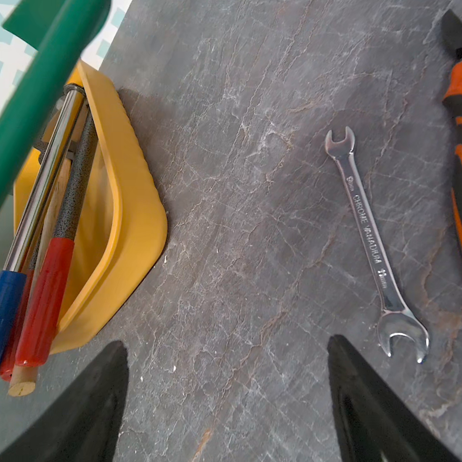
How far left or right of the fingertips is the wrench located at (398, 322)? 9.5 cm to the right.
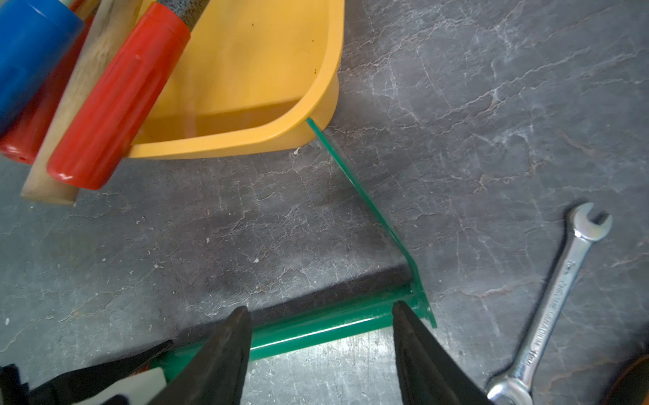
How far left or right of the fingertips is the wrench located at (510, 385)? 12.1 cm to the right.
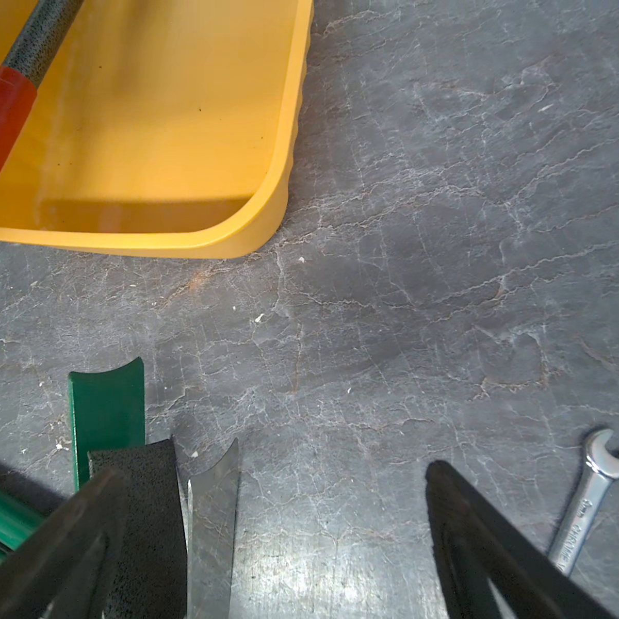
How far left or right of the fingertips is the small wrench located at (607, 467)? 16.9 cm to the right.
